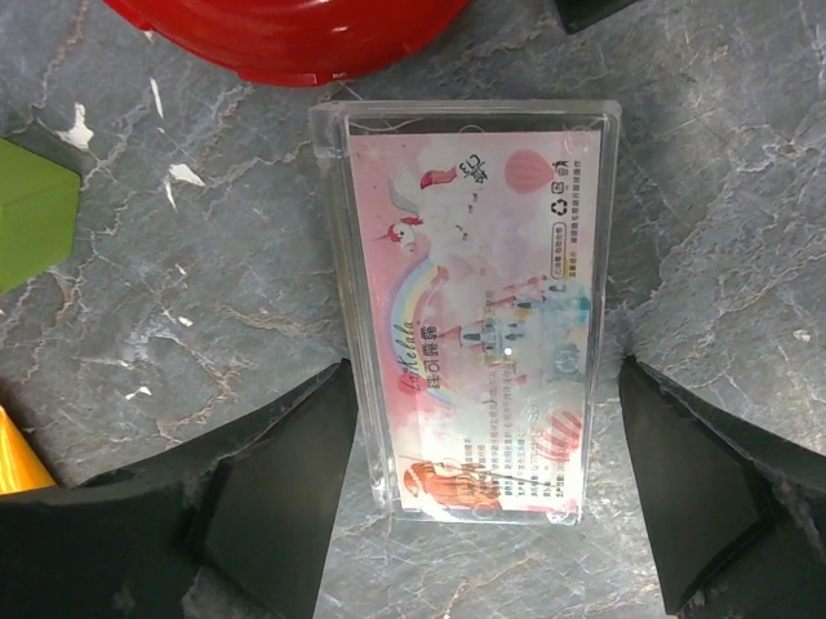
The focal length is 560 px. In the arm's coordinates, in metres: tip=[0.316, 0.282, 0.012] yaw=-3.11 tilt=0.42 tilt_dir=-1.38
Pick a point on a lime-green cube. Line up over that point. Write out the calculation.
Lime-green cube: pixel (8, 206)
Where the gripper would land: (488, 374)
Offset right in the picture ≈ -0.098 m
Offset up in the picture ≈ 0.050 m
Picture right, in the arm's axes = (cos(yaw), sin(yaw)) = (cos(-3.11), sin(-3.11)) = (-1.000, -0.032)
Picture up, in the arm's axes = (-sin(yaw), cos(yaw)) = (0.032, -1.000)
Move = offset right × picture right + offset up × picture up = -0.098 × (-1.000, -0.032) + 0.050 × (0.032, -1.000) = (0.100, -0.047) m
Target = tip + move = (0.316, 0.282) + (0.100, -0.047) = (0.416, 0.235) m
Distance to move = √(0.100² + (-0.047)²) = 0.110 m
Lined up already (within 0.02 m)? 0.110 ≥ 0.02, so no
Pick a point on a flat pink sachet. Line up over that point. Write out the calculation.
Flat pink sachet: pixel (479, 310)
Where the gripper would land: (488, 374)
Offset right in the picture ≈ -0.001 m
Offset up in the picture ≈ 0.025 m
Picture right, in the arm's axes = (cos(yaw), sin(yaw)) = (cos(-3.11), sin(-3.11)) = (-1.000, -0.032)
Picture up, in the arm's axes = (-sin(yaw), cos(yaw)) = (0.032, -1.000)
Move = offset right × picture right + offset up × picture up = -0.001 × (-1.000, -0.032) + 0.025 × (0.032, -1.000) = (0.002, -0.025) m
Target = tip + move = (0.316, 0.282) + (0.002, -0.025) = (0.318, 0.257) m
Distance to move = √(0.002² + (-0.025)²) = 0.025 m
Lined up already (within 0.02 m)? 0.025 ≥ 0.02, so no
